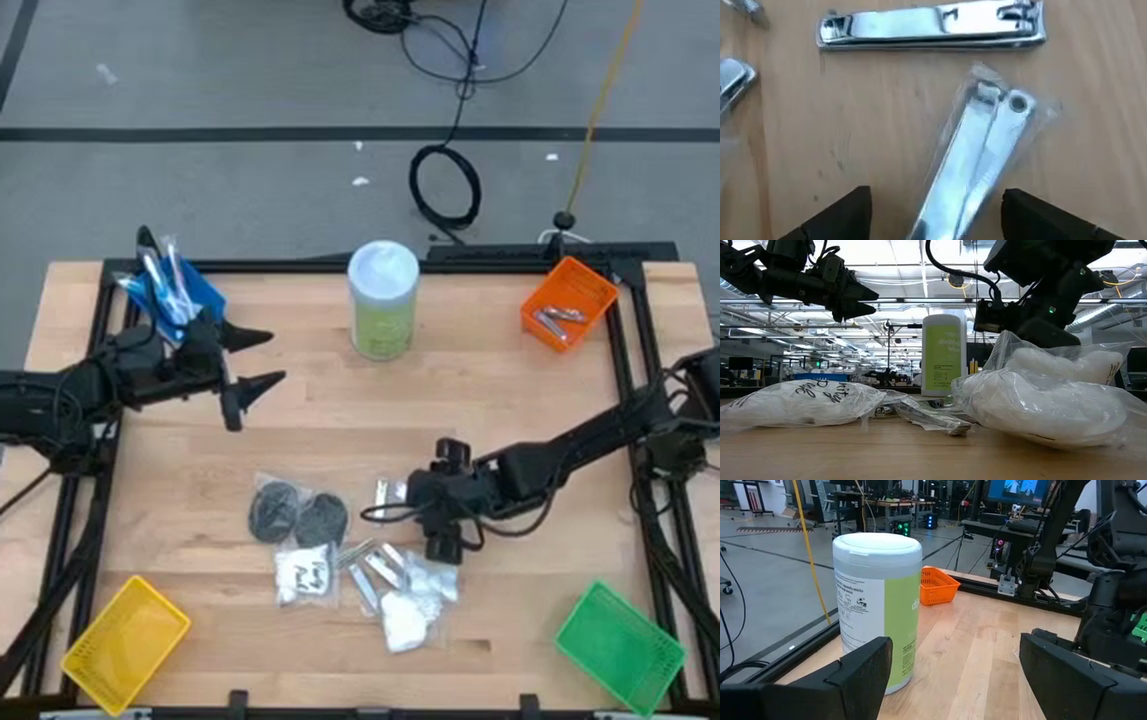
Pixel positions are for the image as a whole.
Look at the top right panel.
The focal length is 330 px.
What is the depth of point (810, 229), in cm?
7.4
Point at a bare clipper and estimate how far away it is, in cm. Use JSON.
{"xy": [930, 25], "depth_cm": 11.1}
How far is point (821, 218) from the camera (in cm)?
8.0
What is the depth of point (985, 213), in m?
0.107
